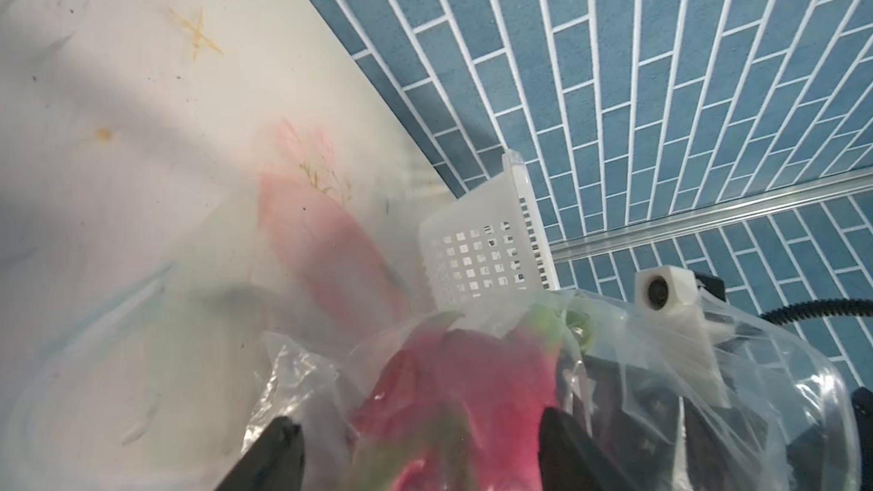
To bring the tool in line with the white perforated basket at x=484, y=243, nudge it right.
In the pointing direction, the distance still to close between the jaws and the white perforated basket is 8.9 inches.
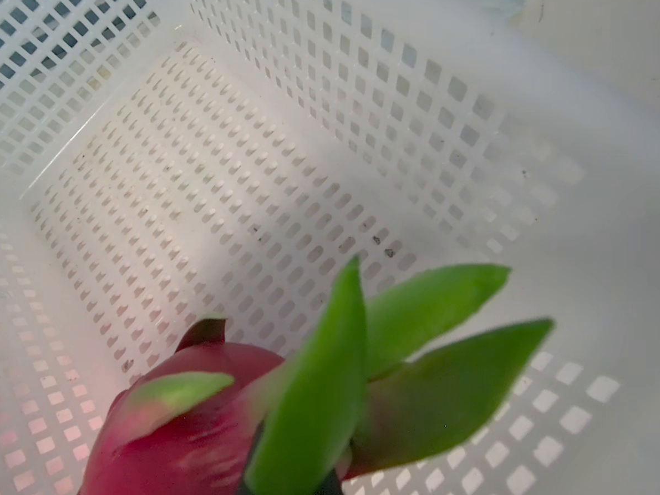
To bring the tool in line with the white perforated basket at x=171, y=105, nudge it left.
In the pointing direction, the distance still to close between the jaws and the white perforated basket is 8.6 inches.
